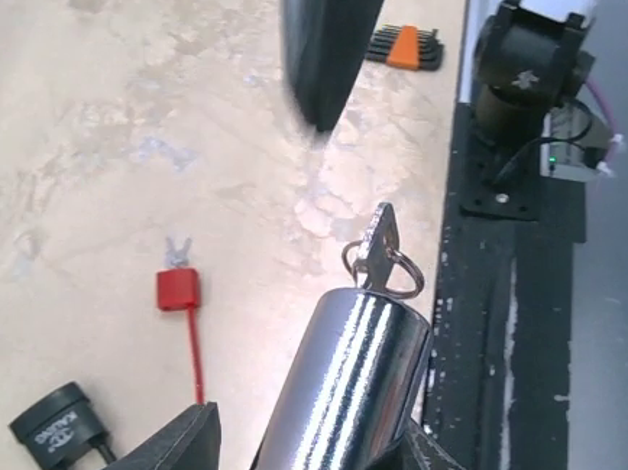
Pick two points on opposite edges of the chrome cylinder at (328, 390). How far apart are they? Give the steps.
Actual size ≈ 2.3 cm
Endpoints: (287, 376), (405, 418)
Size in the image = √((405 - 287)² + (418 - 376)²) = 125 px
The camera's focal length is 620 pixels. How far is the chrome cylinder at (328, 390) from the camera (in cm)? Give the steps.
Distance = focal length · actual size / size in the image = 620 · 2.3 / 125 = 11.4 cm
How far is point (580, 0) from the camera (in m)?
0.432
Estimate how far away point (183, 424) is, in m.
0.128
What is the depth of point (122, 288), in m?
0.530
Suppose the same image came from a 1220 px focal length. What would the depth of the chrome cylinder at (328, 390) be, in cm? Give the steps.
Distance = focal length · actual size / size in the image = 1220 · 2.3 / 125 = 22.4 cm
